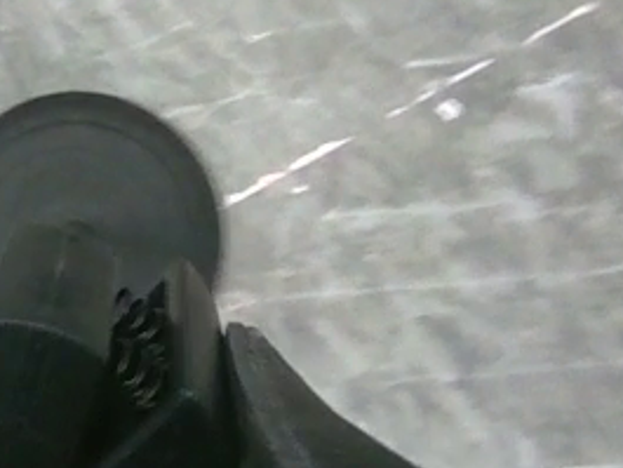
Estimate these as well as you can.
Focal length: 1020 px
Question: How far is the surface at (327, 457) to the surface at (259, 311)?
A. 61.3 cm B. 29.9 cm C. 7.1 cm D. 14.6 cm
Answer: B. 29.9 cm

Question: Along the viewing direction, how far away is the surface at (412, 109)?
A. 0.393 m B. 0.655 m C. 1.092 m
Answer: A. 0.393 m

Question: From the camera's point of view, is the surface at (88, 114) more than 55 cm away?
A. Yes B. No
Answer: B. No

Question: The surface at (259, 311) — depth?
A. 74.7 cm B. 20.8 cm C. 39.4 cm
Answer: C. 39.4 cm

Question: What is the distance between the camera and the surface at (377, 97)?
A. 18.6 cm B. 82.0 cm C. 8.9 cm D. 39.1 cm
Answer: D. 39.1 cm

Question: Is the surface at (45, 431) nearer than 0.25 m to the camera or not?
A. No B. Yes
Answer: B. Yes

